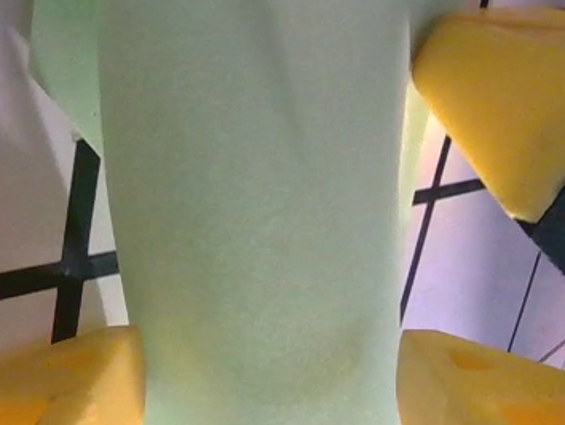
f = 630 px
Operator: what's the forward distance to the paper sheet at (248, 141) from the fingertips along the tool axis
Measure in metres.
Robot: About 0.015 m
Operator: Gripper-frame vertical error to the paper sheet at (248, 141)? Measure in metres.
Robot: Up by 0.029 m
